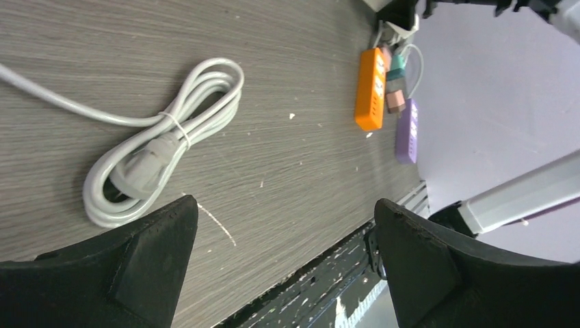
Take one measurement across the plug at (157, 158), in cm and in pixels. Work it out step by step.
Real span ≈ 5.7 cm
Opposite edges: (120, 191), (178, 140)
Apparent span = √((178 - 120)² + (191 - 140)²) = 77 px
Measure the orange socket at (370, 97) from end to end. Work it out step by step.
Real span ≈ 15.9 cm
Opposite edges: (366, 131), (376, 49)
Apparent span = √((376 - 366)² + (131 - 49)²) = 83 px
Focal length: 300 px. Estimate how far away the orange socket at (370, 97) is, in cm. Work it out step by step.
Depth = focal length × real span / apparent span = 300 × 15.9 / 83 = 57.5 cm
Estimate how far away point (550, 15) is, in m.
0.417
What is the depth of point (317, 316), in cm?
38.4
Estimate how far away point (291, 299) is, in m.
0.351
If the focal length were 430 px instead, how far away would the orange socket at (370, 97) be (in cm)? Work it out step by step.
Depth = focal length × real span / apparent span = 430 × 15.9 / 83 = 82.4 cm
